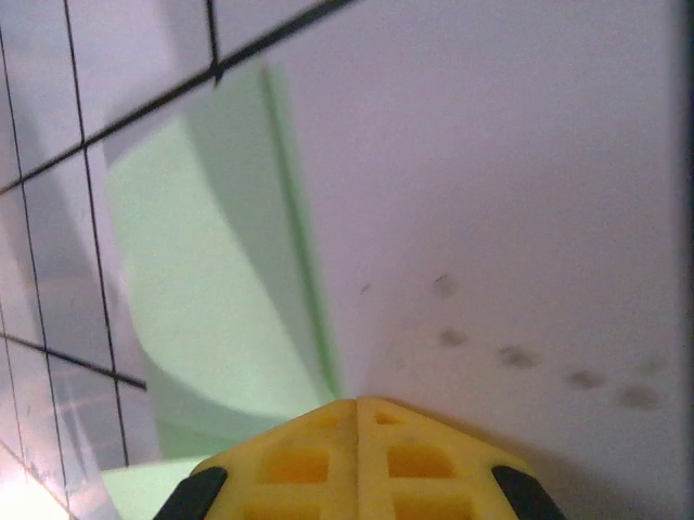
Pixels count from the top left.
What distance is the spot at pixel (583, 53) from the camera at in inches?
Answer: Approximately 2.4 in.
Tell me how far into the scene the spot at pixel (324, 26) sits, measured from the camera. Use inches.
Answer: Approximately 3.5 in.
What's the camera's distance to the spot at pixel (390, 215) in inches?
Answer: Approximately 3.3 in.
